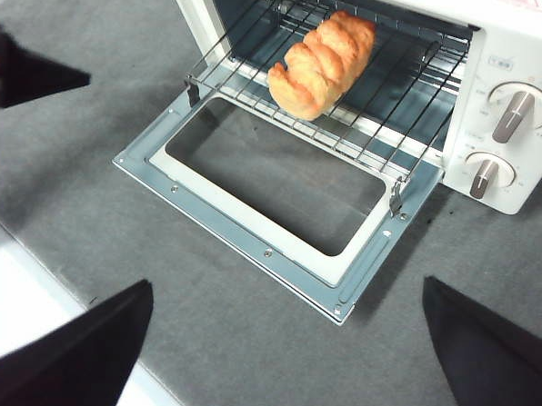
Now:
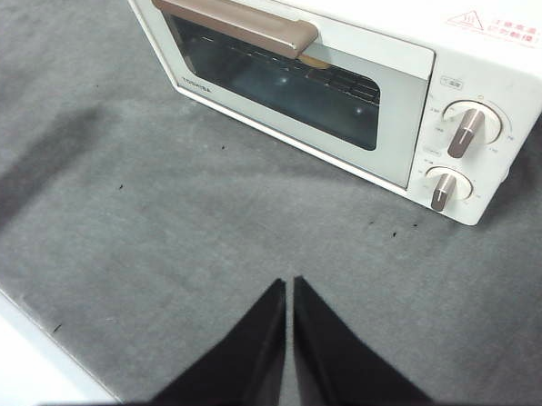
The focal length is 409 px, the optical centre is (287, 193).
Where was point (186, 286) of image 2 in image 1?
[217, 265]
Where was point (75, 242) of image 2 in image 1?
[110, 218]
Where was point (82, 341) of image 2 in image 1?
hidden
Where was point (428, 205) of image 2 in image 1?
[467, 192]
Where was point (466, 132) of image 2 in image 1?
[514, 115]
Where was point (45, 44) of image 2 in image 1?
[83, 24]
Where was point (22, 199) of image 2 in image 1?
[61, 175]
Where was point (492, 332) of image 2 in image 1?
[528, 325]
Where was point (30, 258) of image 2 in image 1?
[68, 232]
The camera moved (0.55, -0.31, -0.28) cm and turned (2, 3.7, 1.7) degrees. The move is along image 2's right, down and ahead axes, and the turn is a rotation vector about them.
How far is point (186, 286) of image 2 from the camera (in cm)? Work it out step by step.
Match in image 1: (217, 265)
Lens distortion: small
Without the rotation = (217, 265) rotated by (-2, -3.7, -1.7) degrees = (191, 283)
Parallax in x = 191 − 186 = 5 px, too small to triangulate
Estimated depth ≈ 39.7 cm
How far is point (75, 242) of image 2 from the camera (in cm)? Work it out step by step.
Match in image 1: (110, 218)
Lens distortion: small
Without the rotation = (110, 218) rotated by (-2, -3.7, -1.7) degrees = (78, 239)
Parallax in x = 78 − 75 = 3 px, too small to triangulate
Estimated depth ≈ 43.9 cm
